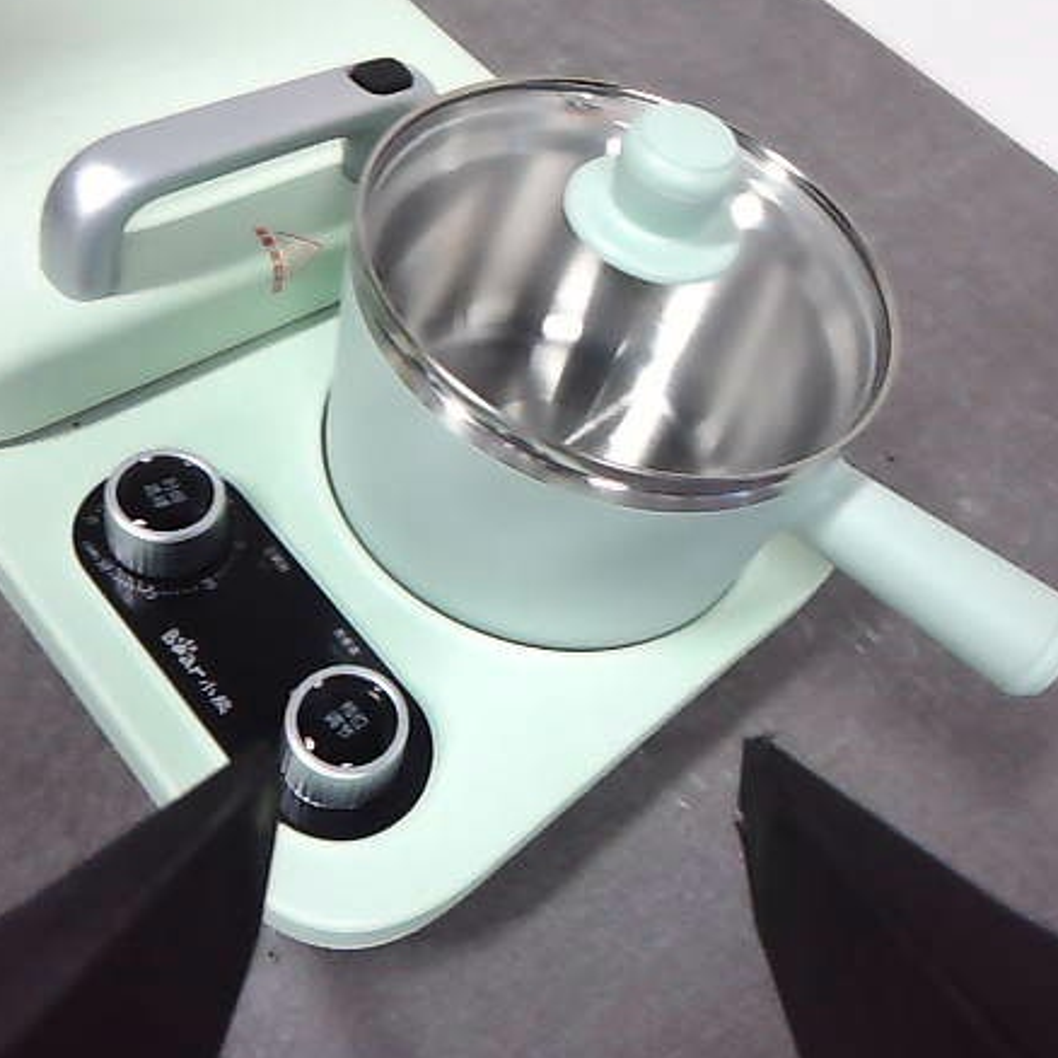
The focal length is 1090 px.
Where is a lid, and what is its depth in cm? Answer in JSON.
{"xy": [609, 221], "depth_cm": 28.2}
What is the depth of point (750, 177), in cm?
33.4
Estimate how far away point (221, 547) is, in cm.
31.8
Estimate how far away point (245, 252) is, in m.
0.35
